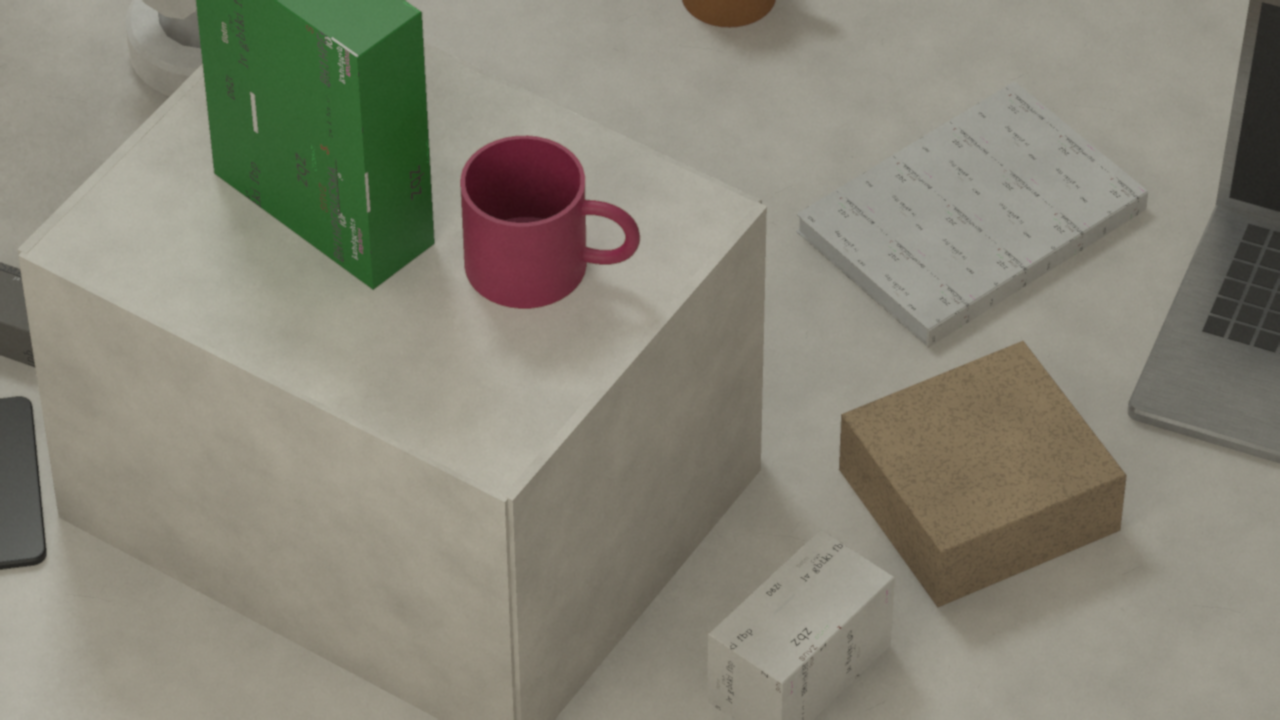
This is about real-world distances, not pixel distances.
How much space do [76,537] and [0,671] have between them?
123 mm

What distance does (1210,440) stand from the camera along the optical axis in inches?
129.66

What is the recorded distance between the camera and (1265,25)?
130.60 inches

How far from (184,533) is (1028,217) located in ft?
2.196

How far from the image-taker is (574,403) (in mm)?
2972

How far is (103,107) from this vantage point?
3.517 m

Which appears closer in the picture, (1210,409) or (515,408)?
(515,408)

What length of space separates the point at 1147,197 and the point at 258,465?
0.743m

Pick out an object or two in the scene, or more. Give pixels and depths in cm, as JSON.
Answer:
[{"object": "box", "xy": [981, 473], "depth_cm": 320.1}]

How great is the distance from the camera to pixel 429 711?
3.143 m

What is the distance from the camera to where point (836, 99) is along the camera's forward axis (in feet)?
11.545

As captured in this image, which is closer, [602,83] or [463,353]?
[463,353]

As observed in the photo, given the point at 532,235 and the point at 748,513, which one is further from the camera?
the point at 748,513

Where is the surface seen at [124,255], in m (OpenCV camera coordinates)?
(-0.333, -0.067, 3.057)

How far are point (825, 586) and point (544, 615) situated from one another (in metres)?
0.198

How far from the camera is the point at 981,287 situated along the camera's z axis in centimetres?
336.9

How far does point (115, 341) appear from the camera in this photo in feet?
10.036

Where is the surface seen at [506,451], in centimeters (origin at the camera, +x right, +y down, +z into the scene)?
(-8.3, 5.7, 294.7)
